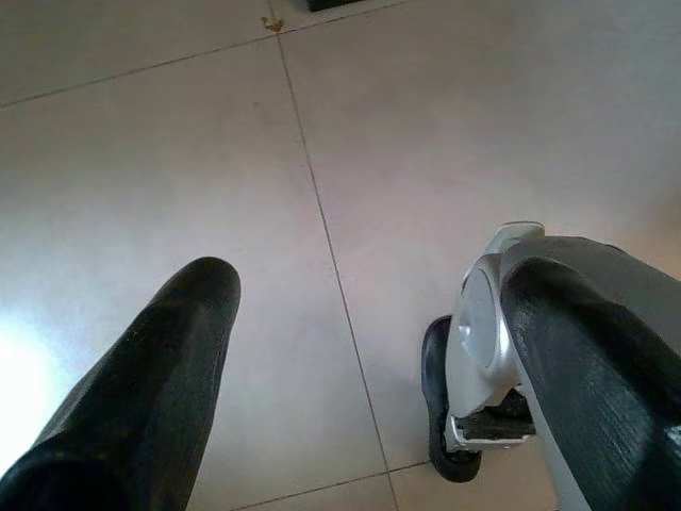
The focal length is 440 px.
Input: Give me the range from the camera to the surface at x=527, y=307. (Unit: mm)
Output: Maybe 92 mm.
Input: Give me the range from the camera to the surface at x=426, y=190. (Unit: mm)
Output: Maybe 572 mm.
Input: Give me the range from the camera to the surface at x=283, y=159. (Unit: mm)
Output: Maybe 581 mm.
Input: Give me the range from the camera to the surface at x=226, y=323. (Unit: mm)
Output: Maybe 93 mm.
